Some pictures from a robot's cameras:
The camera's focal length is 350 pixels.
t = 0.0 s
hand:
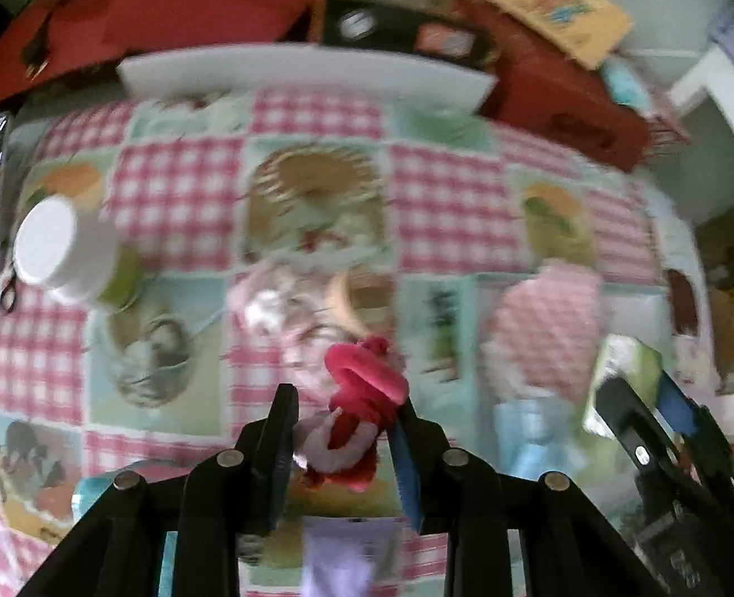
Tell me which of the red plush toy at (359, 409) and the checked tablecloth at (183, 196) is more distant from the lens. The checked tablecloth, by depth.
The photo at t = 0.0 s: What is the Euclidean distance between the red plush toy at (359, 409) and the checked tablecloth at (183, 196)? About 233 millimeters, straight-line.
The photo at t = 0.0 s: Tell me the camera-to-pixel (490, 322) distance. Depth: 257 millimeters.
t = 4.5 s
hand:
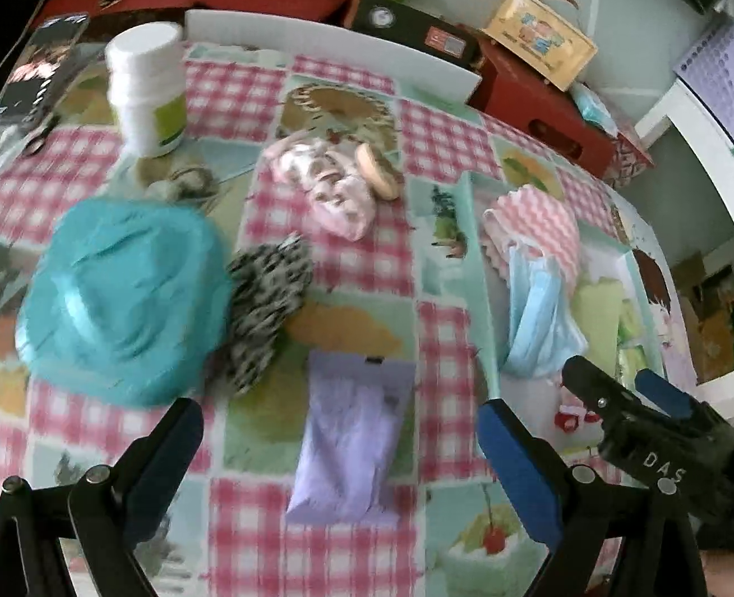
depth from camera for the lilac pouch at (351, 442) I'd say 171 millimeters.
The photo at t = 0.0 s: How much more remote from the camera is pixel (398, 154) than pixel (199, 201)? About 45 millimeters.
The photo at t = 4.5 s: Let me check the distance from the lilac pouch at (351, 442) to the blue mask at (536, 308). I'd say 147 millimeters.
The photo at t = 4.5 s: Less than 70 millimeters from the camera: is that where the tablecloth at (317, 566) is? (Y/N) N
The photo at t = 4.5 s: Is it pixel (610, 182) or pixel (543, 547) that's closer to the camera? Pixel (543, 547) sits closer.
